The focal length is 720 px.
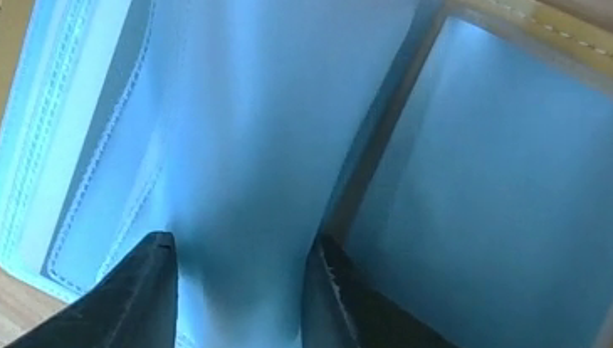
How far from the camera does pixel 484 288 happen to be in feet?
0.42

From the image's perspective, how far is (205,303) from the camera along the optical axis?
14.5cm

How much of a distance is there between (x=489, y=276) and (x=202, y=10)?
69mm

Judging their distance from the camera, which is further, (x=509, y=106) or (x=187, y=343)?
(x=187, y=343)

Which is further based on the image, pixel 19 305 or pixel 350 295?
pixel 19 305

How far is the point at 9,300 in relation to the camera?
173 millimetres

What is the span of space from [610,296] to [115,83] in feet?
0.33

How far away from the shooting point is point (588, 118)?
4.75 inches

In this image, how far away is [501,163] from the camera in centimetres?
12.6

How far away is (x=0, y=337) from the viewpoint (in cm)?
17.6

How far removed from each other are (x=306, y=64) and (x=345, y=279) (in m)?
0.04

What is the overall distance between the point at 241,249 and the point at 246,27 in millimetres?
42

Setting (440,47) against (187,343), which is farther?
(187,343)

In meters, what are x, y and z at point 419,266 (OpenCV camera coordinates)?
(0.020, 0.017, 0.133)

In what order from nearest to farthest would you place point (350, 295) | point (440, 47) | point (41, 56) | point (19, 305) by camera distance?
point (350, 295) < point (440, 47) < point (41, 56) < point (19, 305)

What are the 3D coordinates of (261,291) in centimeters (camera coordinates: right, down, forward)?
(-0.9, 2.3, 14.1)

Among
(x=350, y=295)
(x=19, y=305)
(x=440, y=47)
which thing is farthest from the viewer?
(x=19, y=305)

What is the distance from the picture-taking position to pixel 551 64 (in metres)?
0.12

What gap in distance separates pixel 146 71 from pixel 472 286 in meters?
0.07

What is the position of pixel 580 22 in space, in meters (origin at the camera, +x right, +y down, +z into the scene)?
(0.049, -0.027, 0.135)

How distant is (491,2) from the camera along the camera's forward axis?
0.450 feet

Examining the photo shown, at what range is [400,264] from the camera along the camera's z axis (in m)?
0.14

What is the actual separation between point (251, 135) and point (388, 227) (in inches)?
1.21
